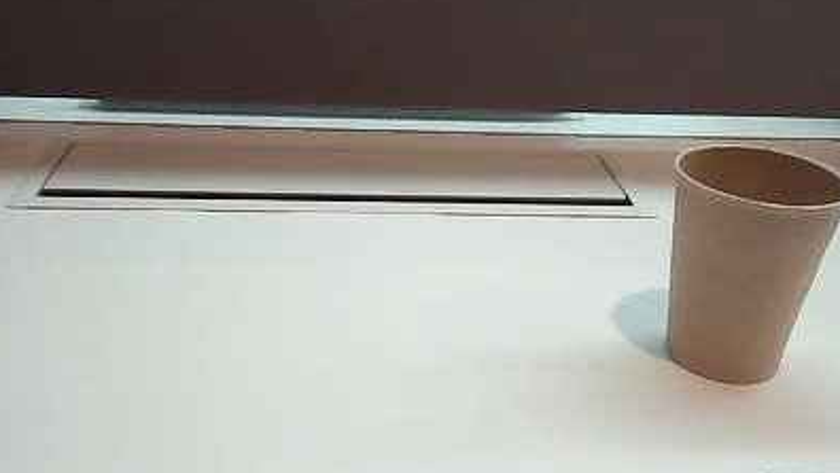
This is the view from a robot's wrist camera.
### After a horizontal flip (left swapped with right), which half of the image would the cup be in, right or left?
left

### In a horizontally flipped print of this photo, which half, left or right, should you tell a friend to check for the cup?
left

